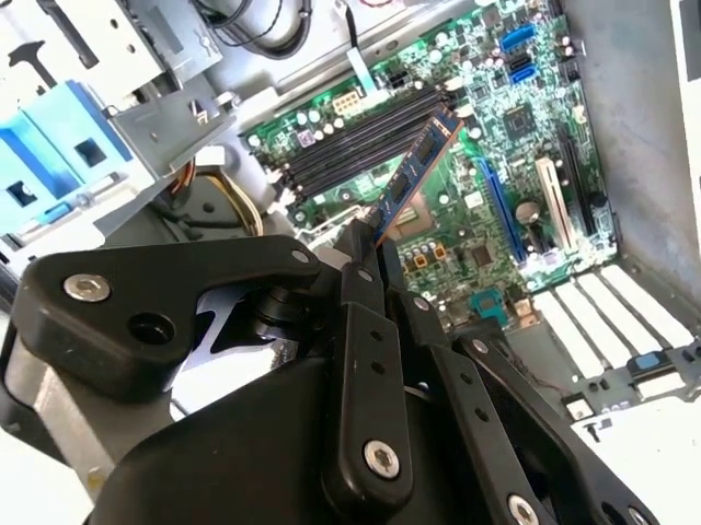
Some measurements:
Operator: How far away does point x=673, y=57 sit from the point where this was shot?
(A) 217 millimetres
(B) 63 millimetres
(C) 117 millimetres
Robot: A
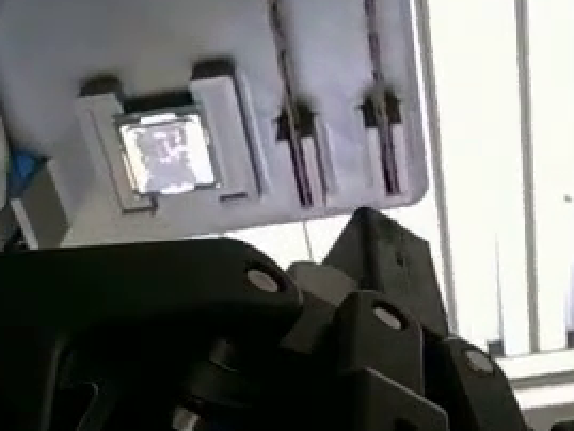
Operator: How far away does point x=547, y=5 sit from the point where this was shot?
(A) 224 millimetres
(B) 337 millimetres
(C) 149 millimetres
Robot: B
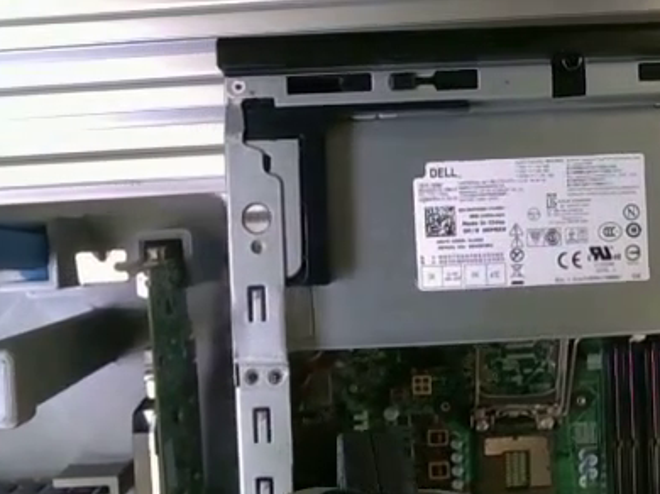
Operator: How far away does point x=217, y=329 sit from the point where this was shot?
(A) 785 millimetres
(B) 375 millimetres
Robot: B
